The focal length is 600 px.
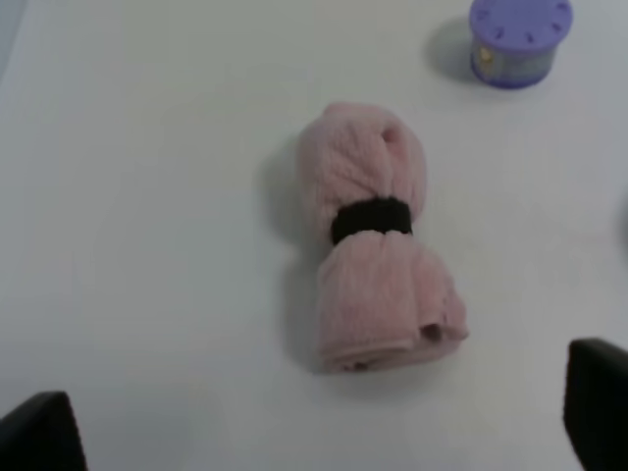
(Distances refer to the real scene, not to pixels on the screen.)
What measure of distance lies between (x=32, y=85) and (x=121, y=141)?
119 mm

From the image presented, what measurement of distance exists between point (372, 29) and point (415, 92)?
0.275 ft

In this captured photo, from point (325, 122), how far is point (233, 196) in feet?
0.365

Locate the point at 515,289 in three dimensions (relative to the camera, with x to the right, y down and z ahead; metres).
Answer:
(0.134, 0.038, 0.397)

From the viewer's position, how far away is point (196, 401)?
1.260ft

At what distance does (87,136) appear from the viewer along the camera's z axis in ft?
1.672

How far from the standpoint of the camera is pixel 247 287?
420mm

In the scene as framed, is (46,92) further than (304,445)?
Yes

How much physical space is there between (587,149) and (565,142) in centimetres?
1.6

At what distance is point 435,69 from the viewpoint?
0.502 metres

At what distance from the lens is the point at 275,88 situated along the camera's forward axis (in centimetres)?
51.3

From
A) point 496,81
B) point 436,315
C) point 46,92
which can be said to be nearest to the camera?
point 436,315

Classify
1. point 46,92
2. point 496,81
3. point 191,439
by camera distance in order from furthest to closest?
point 46,92, point 496,81, point 191,439

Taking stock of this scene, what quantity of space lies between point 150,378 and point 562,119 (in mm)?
355

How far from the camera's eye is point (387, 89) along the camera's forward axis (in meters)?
0.497

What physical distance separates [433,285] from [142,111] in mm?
310

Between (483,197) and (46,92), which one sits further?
(46,92)

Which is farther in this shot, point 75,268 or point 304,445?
point 75,268

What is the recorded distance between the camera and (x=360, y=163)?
36.6 centimetres

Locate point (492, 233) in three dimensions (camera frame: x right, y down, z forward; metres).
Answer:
(0.126, 0.000, 0.420)

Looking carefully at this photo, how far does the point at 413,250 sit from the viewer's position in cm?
35.0

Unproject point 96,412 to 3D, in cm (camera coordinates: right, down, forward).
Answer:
(-13.9, 11.6, 38.8)

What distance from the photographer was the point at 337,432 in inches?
14.36
